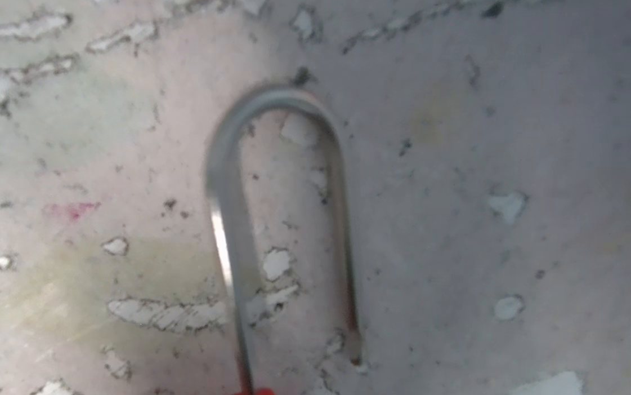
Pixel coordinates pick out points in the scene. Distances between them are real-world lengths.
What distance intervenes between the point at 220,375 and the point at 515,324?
72 mm

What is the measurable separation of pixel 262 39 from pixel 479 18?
4.1 centimetres

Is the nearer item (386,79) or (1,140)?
(1,140)

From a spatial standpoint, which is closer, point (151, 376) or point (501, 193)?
point (151, 376)

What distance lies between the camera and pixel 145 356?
73 mm

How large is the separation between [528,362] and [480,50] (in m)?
0.070

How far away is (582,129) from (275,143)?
65 mm

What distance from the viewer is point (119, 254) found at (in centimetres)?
6.9

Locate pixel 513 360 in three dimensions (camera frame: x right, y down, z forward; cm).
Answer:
(4.8, 3.9, 10.4)

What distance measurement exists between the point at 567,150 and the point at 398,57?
43 millimetres

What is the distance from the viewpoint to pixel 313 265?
0.274ft

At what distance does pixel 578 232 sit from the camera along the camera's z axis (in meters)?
0.103

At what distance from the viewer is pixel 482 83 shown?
0.090 meters

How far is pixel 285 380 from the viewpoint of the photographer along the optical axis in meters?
0.085

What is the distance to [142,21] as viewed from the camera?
0.220 ft

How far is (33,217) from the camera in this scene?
6.3 centimetres

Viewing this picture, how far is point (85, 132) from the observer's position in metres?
0.065

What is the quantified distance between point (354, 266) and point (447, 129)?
0.031 m

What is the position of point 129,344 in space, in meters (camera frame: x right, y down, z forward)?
(-0.040, 0.029, 0.072)

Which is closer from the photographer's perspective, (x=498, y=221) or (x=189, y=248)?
(x=189, y=248)

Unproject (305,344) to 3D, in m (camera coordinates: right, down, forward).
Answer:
(-0.002, 0.032, 0.086)
